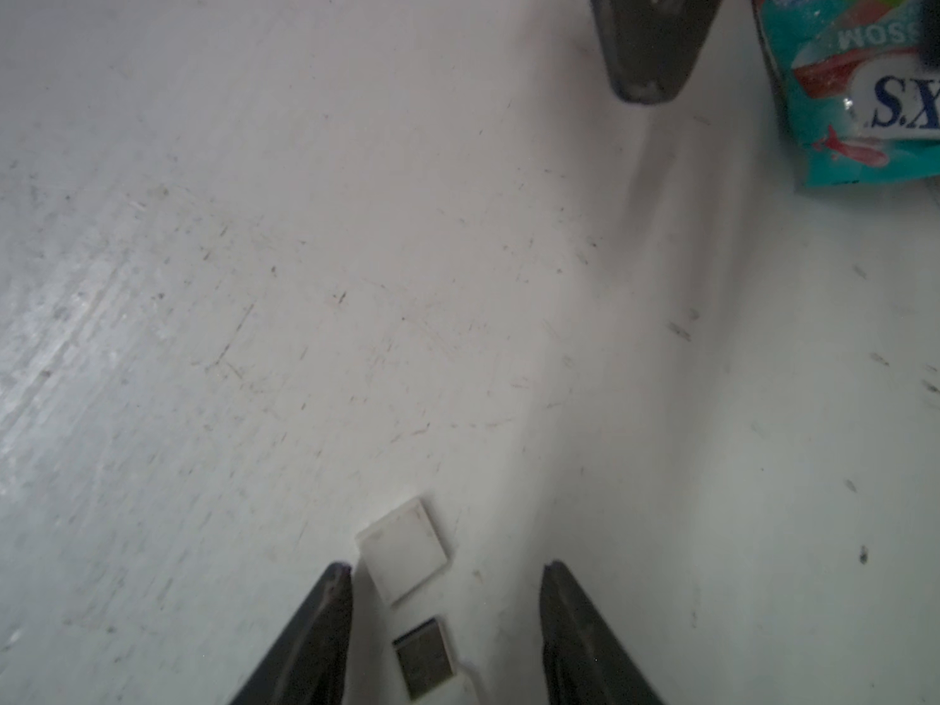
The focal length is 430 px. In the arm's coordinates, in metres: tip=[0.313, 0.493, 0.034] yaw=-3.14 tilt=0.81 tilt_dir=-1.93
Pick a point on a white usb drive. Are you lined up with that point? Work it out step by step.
White usb drive: pixel (426, 661)
Spot straight below the gripper: (433, 575)
Offset right in the picture ≈ -0.001 m
Offset up in the picture ≈ -0.017 m
Picture right, in the arm's axes = (cos(yaw), sin(yaw)) = (cos(-3.14), sin(-3.14)) = (-1.000, -0.002)
Picture up, in the arm's axes = (-sin(yaw), cos(yaw)) = (0.002, -1.000)
Move = offset right × picture right + offset up × picture up = -0.001 × (-1.000, -0.002) + (-0.017) × (0.002, -1.000) = (0.001, 0.017) m
New position = tip + move = (0.313, 0.493) + (0.001, 0.017) = (0.314, 0.510) m
Length of the move = √(0.001² + 0.017²) = 0.017 m
Lined up (within 0.02 m)? 0.017 < 0.02, so yes
